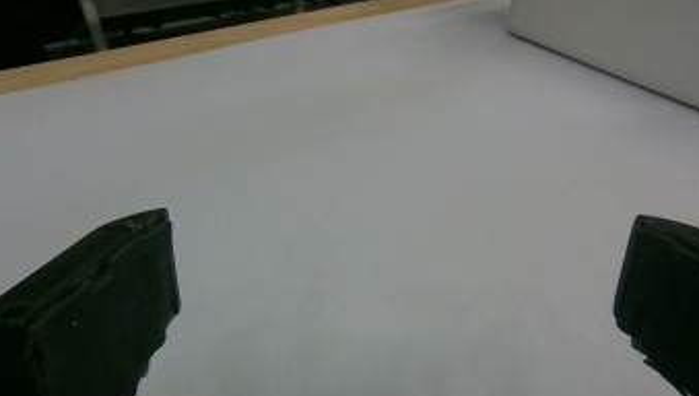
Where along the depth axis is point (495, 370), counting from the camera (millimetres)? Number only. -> 176
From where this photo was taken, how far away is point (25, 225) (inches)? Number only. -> 9.0
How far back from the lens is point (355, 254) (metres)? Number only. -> 0.222
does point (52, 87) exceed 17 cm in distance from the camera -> yep
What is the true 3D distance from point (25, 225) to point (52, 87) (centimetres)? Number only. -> 16.2
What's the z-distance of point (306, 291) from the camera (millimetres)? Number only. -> 203
